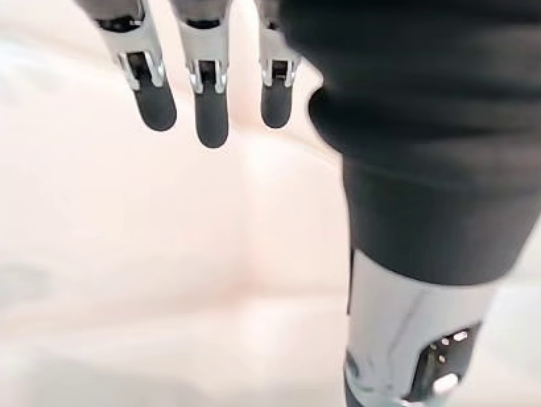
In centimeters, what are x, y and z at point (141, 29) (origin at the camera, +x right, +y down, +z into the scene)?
(-4.2, -5.6, 13.2)

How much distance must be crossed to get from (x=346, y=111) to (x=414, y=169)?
13 mm

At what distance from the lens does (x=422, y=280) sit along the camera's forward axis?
6.2cm

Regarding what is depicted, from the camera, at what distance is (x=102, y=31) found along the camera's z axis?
0.426 ft

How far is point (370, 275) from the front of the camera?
0.222 ft

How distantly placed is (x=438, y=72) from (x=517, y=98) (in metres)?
0.010

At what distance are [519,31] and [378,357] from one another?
0.056 metres

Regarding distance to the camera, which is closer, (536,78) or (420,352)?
(536,78)

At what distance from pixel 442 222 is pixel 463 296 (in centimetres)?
1.4

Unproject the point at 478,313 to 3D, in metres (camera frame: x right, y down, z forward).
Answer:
(0.035, 0.019, 0.067)

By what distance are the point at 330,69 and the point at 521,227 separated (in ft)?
0.124

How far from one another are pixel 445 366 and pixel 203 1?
10.6 cm

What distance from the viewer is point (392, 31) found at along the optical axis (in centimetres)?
5.0

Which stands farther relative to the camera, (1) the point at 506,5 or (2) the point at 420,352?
(2) the point at 420,352

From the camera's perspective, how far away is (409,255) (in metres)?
0.061

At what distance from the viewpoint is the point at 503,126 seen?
52 mm

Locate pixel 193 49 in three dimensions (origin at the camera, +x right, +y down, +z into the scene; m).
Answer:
(-0.029, -0.057, 0.150)

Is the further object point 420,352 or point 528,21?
point 420,352

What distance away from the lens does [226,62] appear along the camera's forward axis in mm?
162

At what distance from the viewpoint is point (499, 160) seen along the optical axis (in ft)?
0.175

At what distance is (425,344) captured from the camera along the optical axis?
6.8cm
